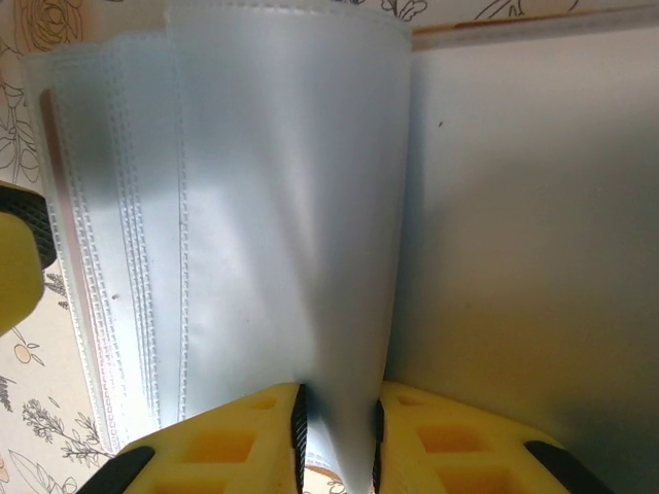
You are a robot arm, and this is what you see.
1. Which is closer to the camera if you compare point 547,452 and point 419,397?
[A] point 419,397 [B] point 547,452
[B]
2. What distance separates point 372,367 from the camera?
[A] 0.089 m [B] 0.164 m
[A]
3. i need the depth for point 418,336
[A] 0.174 m [B] 0.088 m [C] 0.045 m [D] 0.344 m
[B]
4. Tell me the distance from the viewpoint to point 464,74.
[A] 0.266 m [B] 0.073 m [C] 0.140 m
[B]
5. What distance is point 516,432 from the camera at?
[A] 0.033 m [B] 0.065 m [C] 0.128 m
[B]
6. Give me the range from the camera to point 482,380.
[A] 0.121 m [B] 0.085 m [C] 0.173 m [D] 0.247 m
[B]
